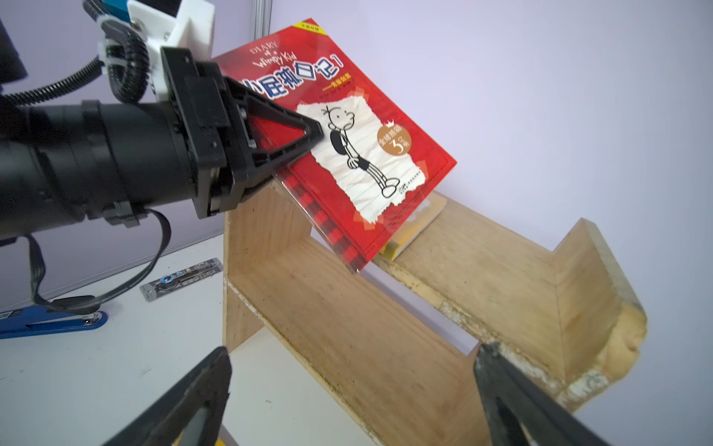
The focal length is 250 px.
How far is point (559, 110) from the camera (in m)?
0.403
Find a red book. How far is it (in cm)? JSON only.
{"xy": [374, 168], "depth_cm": 21.9}
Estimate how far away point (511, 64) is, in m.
0.421
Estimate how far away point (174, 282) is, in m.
0.622
